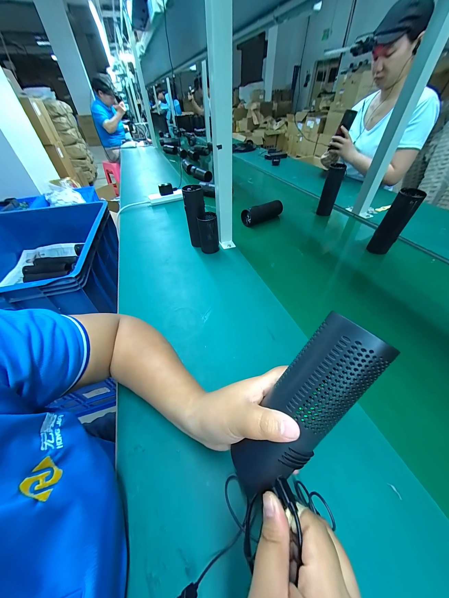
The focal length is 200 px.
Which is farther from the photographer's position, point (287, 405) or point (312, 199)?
point (312, 199)

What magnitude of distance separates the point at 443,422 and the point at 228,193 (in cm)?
72.3

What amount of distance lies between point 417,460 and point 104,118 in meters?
3.10

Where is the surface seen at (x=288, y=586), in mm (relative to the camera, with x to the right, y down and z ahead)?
(41, 183, 128)

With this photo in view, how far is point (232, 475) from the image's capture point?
249 millimetres

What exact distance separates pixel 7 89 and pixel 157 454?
2506 mm

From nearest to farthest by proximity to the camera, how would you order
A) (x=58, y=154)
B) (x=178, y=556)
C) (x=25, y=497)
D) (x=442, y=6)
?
(x=25, y=497), (x=178, y=556), (x=442, y=6), (x=58, y=154)

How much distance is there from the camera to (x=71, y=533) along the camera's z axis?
0.528ft

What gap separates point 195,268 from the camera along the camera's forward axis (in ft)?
1.79

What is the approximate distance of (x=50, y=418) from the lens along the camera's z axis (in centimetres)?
18.7

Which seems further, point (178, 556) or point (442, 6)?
point (442, 6)

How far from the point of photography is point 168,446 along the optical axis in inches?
10.81

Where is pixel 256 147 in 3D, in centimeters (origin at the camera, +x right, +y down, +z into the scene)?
(26.1, -124.9, 166.0)

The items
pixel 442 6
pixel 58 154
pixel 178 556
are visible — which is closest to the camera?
pixel 178 556

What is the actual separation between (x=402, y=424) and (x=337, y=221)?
45.12 inches

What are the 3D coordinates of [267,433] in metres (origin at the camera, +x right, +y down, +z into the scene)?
(0.033, 0.104, 0.156)

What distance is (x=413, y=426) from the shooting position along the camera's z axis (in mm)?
445

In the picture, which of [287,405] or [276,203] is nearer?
[287,405]

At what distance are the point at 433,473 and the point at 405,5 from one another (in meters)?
1.42

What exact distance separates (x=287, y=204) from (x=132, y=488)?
134.2 centimetres

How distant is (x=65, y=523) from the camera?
160mm

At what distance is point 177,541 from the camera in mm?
218

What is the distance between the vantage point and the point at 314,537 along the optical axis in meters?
0.14
